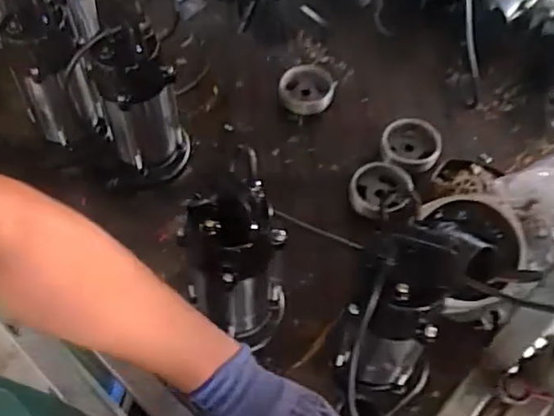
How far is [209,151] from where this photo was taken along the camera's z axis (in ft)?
3.276

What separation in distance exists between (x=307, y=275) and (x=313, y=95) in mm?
342

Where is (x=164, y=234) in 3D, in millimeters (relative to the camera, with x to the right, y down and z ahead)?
(-163, 39, 898)

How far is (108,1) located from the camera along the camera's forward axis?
733mm

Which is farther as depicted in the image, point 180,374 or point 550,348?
point 550,348

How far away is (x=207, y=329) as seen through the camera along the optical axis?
541 mm

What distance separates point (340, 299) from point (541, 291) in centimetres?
25.8

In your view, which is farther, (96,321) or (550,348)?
(550,348)

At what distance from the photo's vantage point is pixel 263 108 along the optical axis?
1037mm

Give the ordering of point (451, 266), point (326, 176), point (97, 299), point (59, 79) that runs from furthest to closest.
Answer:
point (326, 176), point (59, 79), point (451, 266), point (97, 299)

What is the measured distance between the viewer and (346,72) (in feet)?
3.498

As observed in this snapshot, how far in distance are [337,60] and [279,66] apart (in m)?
0.104

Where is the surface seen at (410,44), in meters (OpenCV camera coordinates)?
(0.236, -0.289, 1.109)

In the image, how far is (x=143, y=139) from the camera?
83.2cm

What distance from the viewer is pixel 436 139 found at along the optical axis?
0.970 meters

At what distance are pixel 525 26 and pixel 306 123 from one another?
389 mm

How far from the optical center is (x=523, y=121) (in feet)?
3.350

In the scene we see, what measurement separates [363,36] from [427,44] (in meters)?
0.113

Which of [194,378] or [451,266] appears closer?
[194,378]

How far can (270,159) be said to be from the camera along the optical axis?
3.299ft

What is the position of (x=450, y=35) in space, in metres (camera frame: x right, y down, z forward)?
(0.301, -0.300, 1.095)

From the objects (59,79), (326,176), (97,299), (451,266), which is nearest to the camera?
(97,299)

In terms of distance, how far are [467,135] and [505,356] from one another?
1.274 feet
